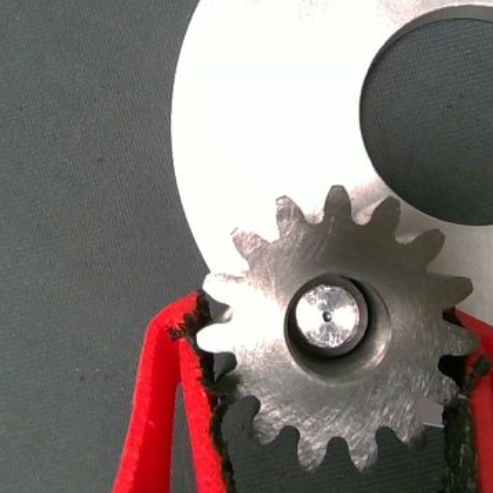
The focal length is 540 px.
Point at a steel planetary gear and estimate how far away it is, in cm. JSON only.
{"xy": [338, 335], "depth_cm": 7.9}
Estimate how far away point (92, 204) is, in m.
0.125
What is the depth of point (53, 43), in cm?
12.9
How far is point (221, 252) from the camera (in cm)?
11.8
